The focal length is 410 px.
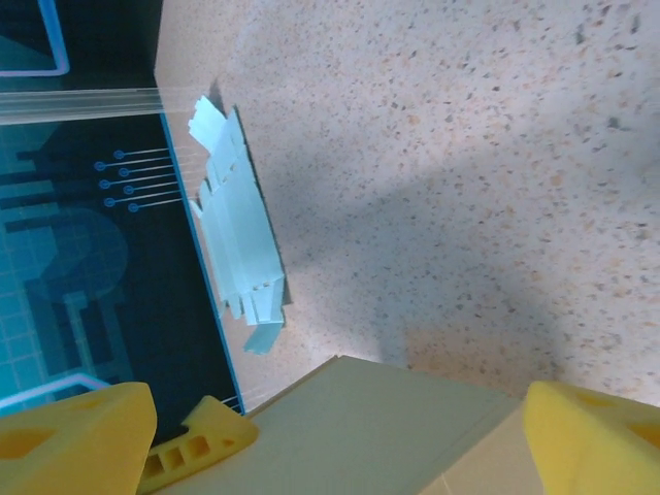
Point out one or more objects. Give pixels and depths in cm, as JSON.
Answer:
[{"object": "box", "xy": [382, 434], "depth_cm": 16.8}]

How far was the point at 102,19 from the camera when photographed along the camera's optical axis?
596 millimetres

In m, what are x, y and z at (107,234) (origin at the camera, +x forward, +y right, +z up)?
(0.777, -0.434, 0.033)

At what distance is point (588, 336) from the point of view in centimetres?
15.6

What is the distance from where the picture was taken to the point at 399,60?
20.8 cm

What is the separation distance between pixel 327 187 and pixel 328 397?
0.150 meters

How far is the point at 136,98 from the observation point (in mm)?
812

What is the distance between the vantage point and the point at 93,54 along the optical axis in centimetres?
66.8

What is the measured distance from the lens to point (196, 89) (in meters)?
0.541

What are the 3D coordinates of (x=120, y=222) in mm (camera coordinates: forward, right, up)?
(791, -416, 58)

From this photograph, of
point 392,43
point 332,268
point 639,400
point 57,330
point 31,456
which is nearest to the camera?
point 31,456

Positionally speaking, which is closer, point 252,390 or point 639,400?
point 639,400

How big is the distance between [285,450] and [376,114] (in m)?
0.184

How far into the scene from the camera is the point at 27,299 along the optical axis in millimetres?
706

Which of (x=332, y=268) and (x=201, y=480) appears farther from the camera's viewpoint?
(x=332, y=268)

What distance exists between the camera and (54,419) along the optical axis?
73 millimetres

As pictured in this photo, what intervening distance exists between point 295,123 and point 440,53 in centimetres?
16.0

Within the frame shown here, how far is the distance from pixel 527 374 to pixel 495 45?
0.143 m
